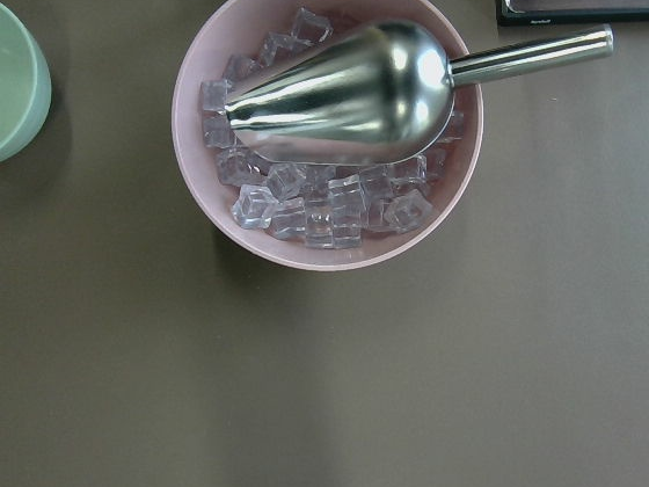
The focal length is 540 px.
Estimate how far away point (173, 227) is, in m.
0.432
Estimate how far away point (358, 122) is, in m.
0.338
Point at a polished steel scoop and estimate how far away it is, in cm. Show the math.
Position in the image: (364, 99)
Edges: (396, 21), (442, 128)
Span in pixels = sqrt((442 - 396)**2 + (128 - 21)**2) = 116 px
Physical span ~ 7.2 cm
Distance from the camera = focal length * physical span / span in pixels = 540 * 7.2 / 116 = 33.5 cm
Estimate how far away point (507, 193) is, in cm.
43.7
